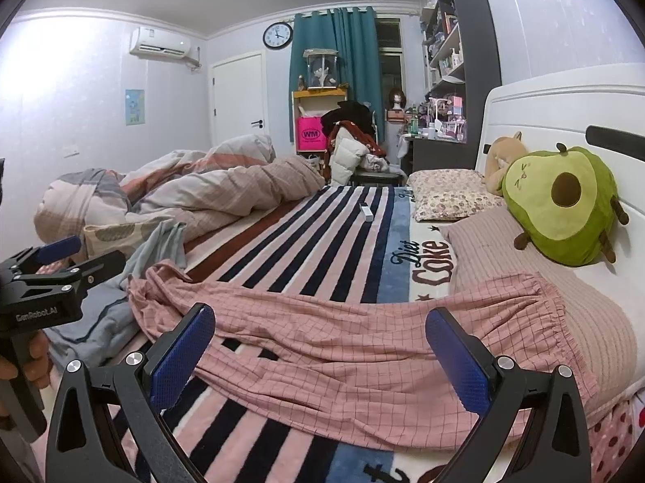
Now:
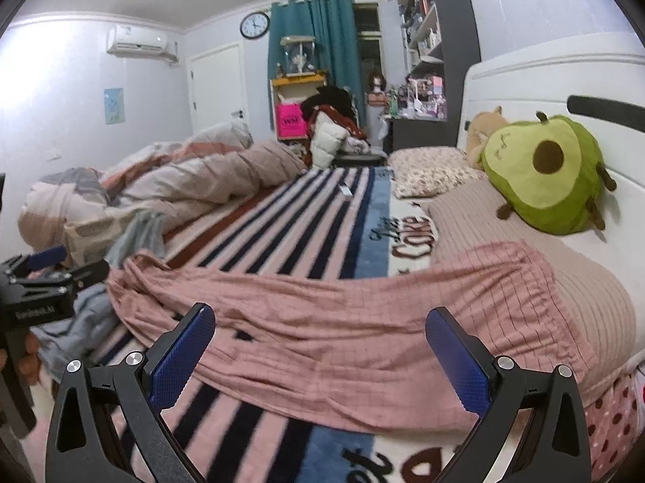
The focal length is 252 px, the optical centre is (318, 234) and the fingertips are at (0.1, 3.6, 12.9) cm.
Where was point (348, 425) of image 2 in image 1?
[371, 443]
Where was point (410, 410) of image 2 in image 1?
[429, 430]
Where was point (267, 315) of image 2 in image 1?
[293, 335]
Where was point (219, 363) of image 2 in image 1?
[246, 380]
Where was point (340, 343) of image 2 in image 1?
[365, 366]
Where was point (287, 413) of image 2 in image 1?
[313, 431]
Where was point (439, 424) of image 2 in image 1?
[456, 444]
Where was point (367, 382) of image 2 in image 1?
[389, 404]
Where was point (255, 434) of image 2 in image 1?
[281, 450]
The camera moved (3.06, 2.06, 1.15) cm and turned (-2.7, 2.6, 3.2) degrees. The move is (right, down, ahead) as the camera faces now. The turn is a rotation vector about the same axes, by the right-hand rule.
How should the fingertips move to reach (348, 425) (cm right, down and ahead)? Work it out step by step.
Same point in image 1: (371, 443)
Lens distortion: too large to triangulate
Depth: about 21.2 cm
Right of the camera: about 3.2 cm
Down from the camera: about 20.6 cm
Offset = (right, down, depth) - fingertips = (3.2, 20.6, 21.2) - (0.1, 3.6, 12.9) = (3.1, 17.0, 8.3) cm
Between the fingers? no
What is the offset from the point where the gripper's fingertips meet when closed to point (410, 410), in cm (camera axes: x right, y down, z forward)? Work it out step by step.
Same point in image 1: (429, 430)
Lens distortion: too large to triangulate
Depth: about 20.2 cm
Right of the camera: about 9.6 cm
Down from the camera: about 18.5 cm
Offset = (right, down, depth) - fingertips = (9.6, 18.5, 20.2) - (0.1, 3.6, 12.9) = (9.5, 14.9, 7.3) cm
Between the fingers? no
